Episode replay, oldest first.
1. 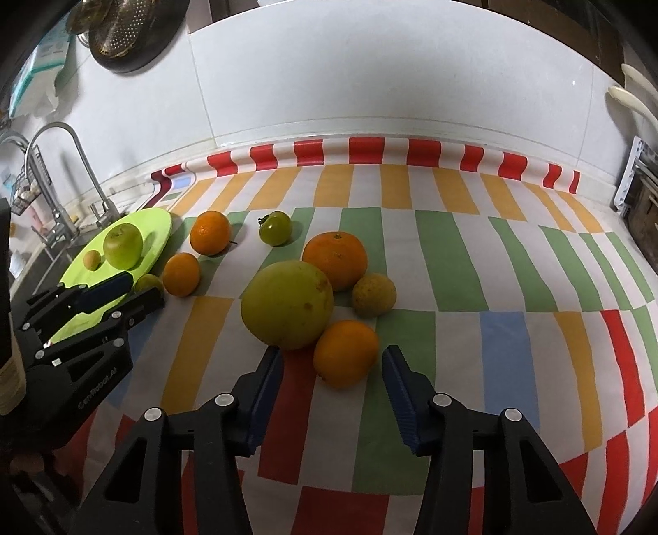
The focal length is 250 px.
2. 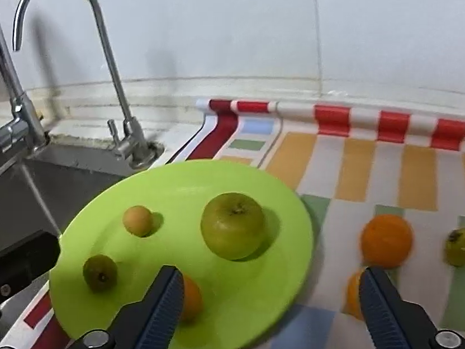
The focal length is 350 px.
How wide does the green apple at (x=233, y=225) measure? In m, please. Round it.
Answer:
Close to 0.05m.
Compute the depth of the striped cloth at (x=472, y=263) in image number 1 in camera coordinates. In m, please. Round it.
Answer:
Estimated at 0.18m.
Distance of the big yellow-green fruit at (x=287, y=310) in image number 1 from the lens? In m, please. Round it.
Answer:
0.12m from the camera.
